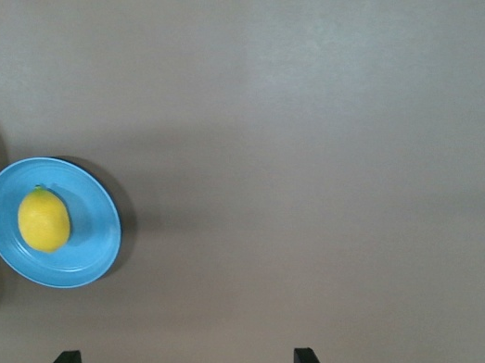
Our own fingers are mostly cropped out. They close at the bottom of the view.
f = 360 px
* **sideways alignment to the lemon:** left 21.0 cm
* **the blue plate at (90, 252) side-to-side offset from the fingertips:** left 16.8 cm
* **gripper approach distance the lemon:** 31.3 cm
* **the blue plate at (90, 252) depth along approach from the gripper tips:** 37.3 cm
